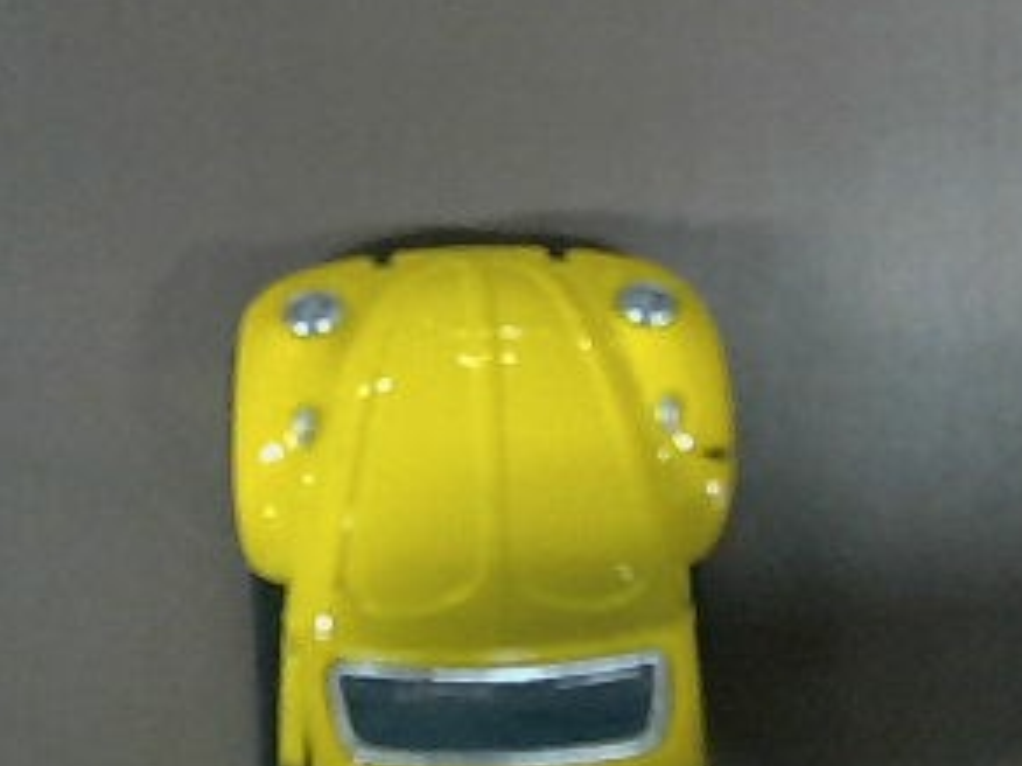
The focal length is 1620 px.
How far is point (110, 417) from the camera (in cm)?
17.5
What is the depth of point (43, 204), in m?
0.17
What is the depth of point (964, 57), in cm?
17.1
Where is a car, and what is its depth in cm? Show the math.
Position in the image: (477, 421)
Edges: (281, 683), (698, 683)
Apparent span = 698 - 281 = 417 px
Physical span ≈ 3.7 cm
Distance = focal length * physical span / apparent span = 1620 * 3.7 / 417 = 14.4 cm
